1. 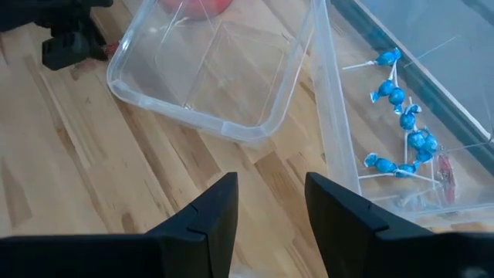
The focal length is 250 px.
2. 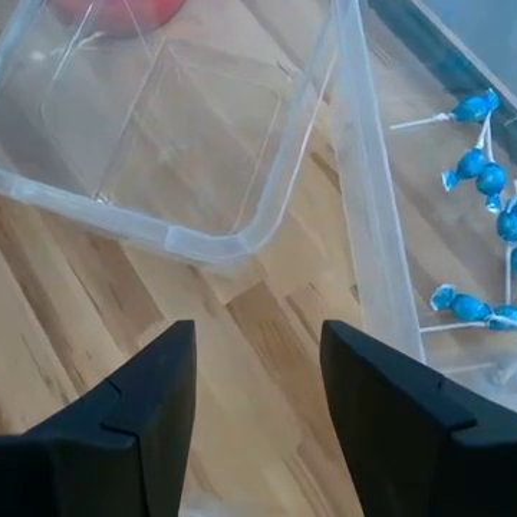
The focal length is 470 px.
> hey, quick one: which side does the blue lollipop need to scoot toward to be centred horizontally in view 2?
Left
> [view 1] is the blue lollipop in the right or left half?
Right
